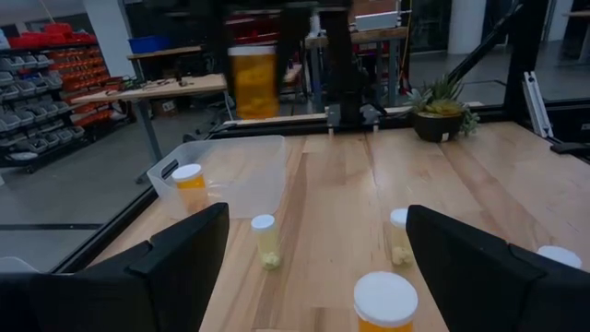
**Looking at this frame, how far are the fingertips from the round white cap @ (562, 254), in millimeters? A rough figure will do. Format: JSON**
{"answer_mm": 246}

